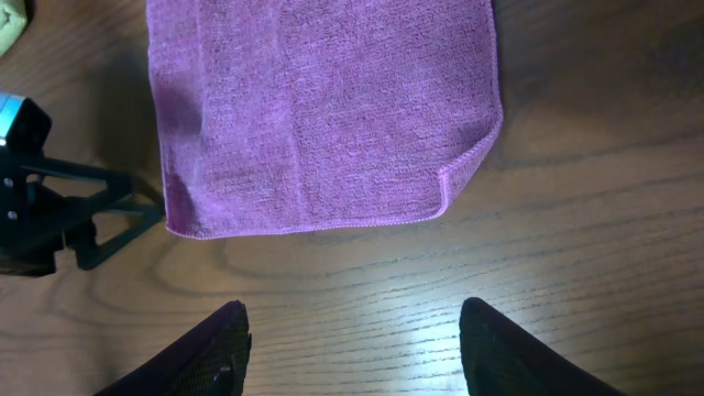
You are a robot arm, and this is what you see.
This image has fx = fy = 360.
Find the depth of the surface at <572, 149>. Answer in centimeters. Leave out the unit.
19.5
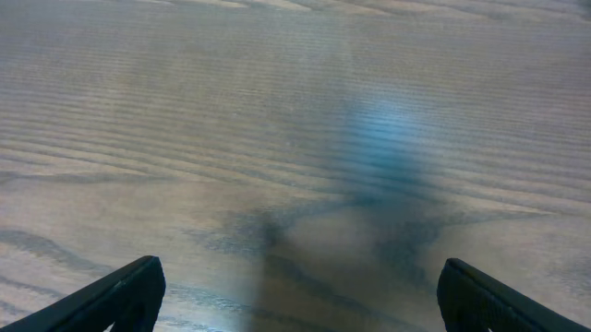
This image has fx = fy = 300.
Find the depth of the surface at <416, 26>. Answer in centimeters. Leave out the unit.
26.5
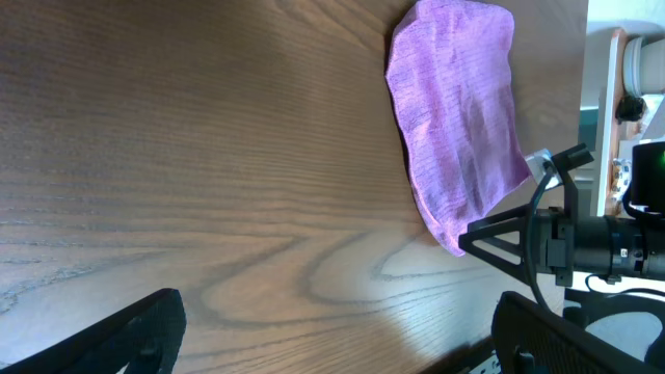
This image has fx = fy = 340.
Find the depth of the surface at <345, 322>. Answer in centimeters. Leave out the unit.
33.7
